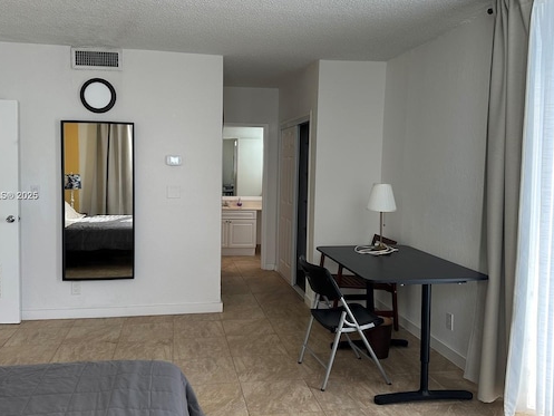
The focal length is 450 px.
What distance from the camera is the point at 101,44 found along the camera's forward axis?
3982 mm

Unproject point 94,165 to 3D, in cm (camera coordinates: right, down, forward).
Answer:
(-171, -40, 416)

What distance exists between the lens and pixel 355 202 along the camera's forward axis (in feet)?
15.6

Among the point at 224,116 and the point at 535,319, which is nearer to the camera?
the point at 535,319

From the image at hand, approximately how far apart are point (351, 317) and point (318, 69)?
263 cm

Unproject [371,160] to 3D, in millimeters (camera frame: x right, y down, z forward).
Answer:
(981, -501, 4773)

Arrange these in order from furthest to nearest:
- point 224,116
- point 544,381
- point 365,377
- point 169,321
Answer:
1. point 224,116
2. point 169,321
3. point 365,377
4. point 544,381

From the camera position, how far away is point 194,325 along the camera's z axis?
13.9 ft

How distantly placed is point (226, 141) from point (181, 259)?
12.7ft

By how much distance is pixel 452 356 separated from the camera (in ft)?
11.8

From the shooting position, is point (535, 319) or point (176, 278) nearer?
point (535, 319)

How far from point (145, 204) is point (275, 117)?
2614 mm

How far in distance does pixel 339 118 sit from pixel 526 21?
2167 mm

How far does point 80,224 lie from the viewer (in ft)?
13.8

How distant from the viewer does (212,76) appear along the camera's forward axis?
4.43 meters

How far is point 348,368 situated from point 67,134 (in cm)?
318

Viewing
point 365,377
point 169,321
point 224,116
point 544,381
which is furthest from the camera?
point 224,116

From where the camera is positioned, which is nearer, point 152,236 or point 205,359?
point 205,359

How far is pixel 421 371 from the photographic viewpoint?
3.00m

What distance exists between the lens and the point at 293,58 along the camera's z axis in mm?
4518

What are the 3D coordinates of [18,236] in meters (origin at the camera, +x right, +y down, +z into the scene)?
(-2.36, 0.26, 4.03)

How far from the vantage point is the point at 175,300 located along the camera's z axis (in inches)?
179

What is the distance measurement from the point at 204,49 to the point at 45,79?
1.49 meters
